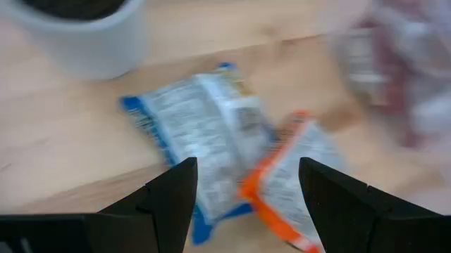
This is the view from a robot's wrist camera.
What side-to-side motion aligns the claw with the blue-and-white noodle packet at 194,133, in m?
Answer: Left: 0.038 m
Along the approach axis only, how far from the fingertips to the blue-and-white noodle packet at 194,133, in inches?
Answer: 3.0 in
